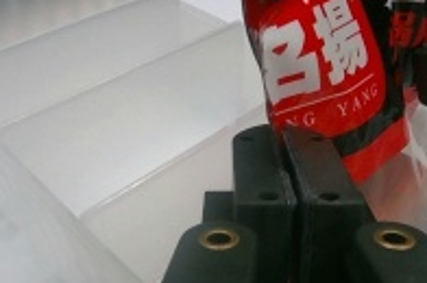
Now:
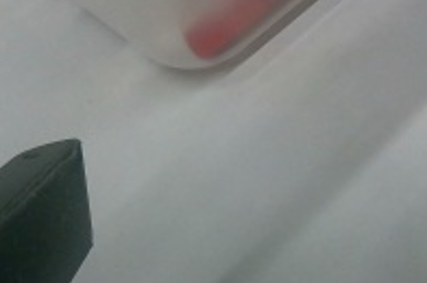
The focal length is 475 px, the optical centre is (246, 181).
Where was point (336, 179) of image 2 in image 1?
out of view
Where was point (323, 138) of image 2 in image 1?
out of view
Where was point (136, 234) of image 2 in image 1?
out of view
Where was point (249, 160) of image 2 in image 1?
out of view
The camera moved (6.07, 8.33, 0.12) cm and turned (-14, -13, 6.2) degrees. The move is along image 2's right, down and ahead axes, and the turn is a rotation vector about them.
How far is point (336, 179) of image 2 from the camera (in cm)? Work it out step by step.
Same point in image 1: out of view, so can't triangulate
Estimated depth ≈ 13.1 cm
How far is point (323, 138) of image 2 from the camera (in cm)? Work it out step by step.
Same point in image 1: out of view, so can't triangulate
Estimated depth ≈ 13.9 cm
